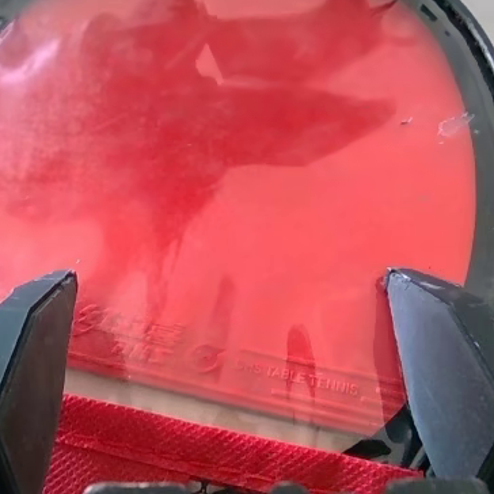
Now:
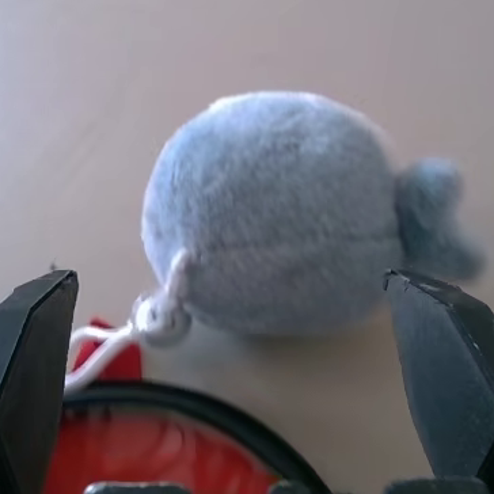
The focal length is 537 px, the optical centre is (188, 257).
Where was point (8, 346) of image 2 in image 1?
on the gripper
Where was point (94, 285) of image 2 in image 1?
out of view
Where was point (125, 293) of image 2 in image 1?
out of view
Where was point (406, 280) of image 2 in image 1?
on the gripper
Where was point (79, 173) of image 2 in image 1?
out of view
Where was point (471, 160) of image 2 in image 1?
out of view
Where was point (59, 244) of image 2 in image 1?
out of view
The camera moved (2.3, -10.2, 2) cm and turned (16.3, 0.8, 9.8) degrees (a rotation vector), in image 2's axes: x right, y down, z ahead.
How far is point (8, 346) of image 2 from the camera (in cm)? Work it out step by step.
In image 1: it moves with the camera, so can't triangulate
Estimated depth ≈ 8.7 cm
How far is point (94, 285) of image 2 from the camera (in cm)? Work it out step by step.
In image 1: out of view, so can't triangulate
Estimated depth ≈ 22.2 cm
